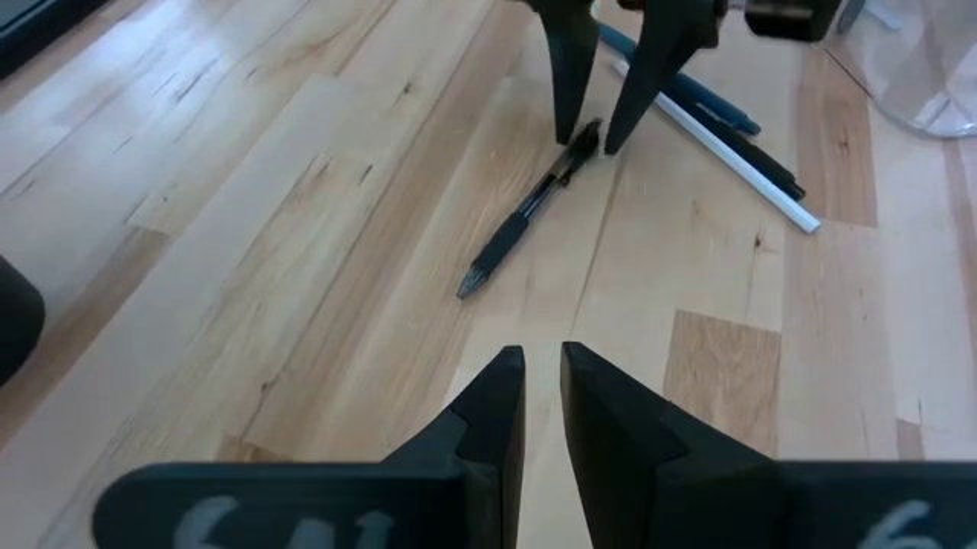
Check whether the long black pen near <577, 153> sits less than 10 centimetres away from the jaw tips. no
